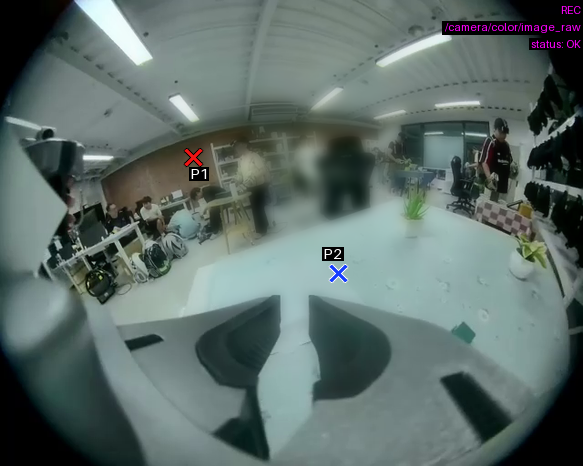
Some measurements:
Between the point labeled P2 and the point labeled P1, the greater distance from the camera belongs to the point labeled P1.
